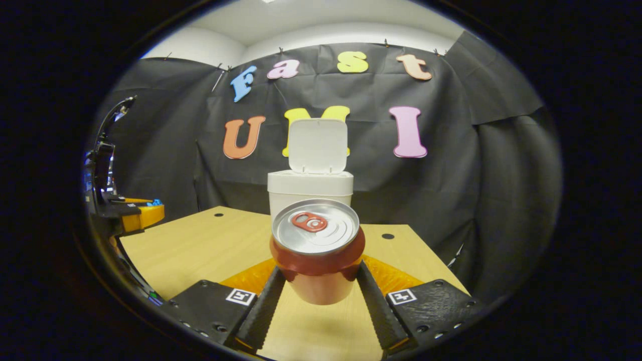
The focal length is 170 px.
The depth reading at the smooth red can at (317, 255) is 86 millimeters.
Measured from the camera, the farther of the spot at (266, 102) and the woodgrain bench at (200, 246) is the spot at (266, 102).
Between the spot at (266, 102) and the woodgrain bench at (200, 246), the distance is 923 millimeters.
